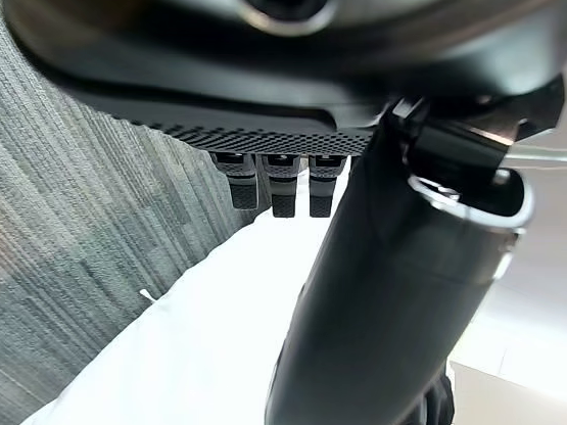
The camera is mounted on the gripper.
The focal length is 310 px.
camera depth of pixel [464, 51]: 4 cm
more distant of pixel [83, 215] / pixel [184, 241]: pixel [184, 241]
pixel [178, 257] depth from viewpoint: 89 cm
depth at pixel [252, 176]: 15 cm
